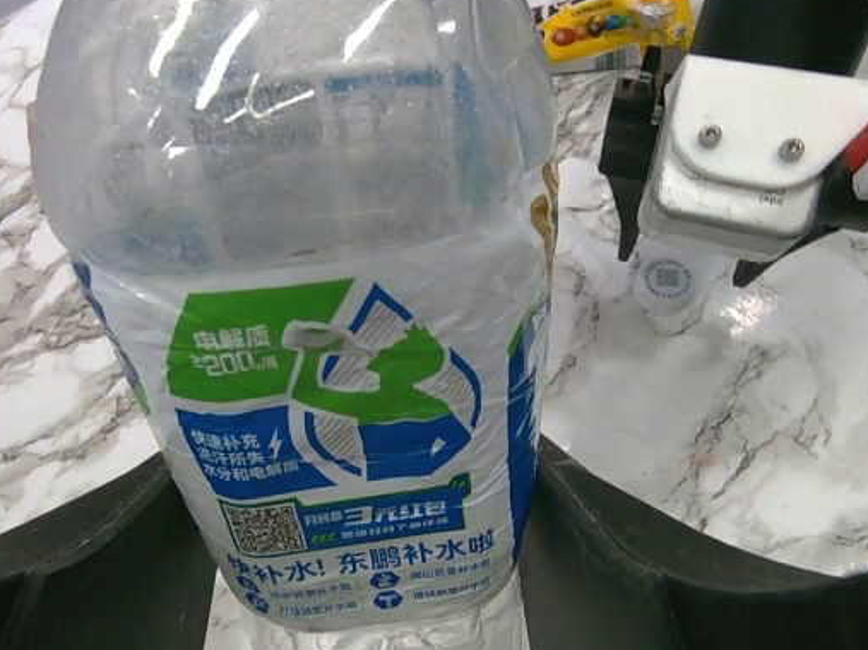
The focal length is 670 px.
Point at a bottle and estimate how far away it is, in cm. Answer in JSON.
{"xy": [297, 173], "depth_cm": 6.8}
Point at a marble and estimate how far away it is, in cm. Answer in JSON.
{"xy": [772, 416], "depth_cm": 32.8}
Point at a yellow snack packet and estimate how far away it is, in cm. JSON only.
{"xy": [596, 31], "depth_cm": 42.2}
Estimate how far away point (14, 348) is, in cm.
41.1
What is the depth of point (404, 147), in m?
0.069
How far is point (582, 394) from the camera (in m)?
0.347
